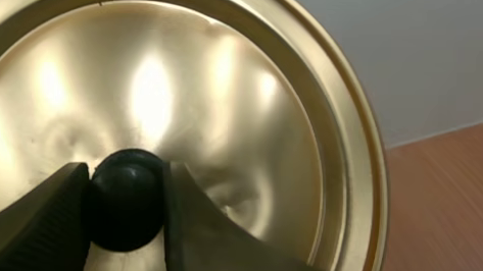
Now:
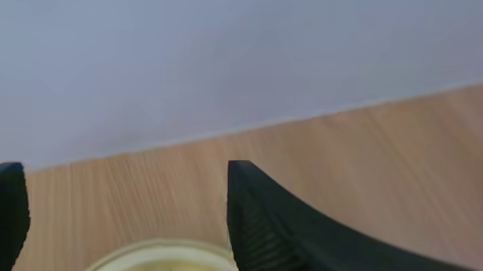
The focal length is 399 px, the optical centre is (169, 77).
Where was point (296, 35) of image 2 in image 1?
hidden
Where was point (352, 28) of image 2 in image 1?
[379, 61]
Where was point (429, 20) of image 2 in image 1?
[449, 46]
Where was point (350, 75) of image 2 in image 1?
[389, 99]
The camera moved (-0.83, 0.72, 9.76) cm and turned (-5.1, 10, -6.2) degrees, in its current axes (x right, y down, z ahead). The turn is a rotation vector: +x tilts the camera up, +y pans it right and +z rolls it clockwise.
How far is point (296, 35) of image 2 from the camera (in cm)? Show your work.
Same point in image 1: hidden, so can't triangulate
Estimated depth ~ 30.5 cm
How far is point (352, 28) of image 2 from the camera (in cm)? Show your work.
Same point in image 1: (379, 61)
Lens distortion: small
With the camera's turn undone = (379, 61) rotated by (5.1, -10, 6.2) degrees = (300, 45)
Disparity in x = 300 - 352 = -52 px
Pixels from centre = 300 - 169 = 131 px
Depth = (focal length * move right - pixels from centre * move ahead) / disparity = (399 * (-0.83) - 131 * 9.76) / (-52) = (-331.17 - 1278.56) / (-52) = -1609.73 / (-52) = 31.0 cm
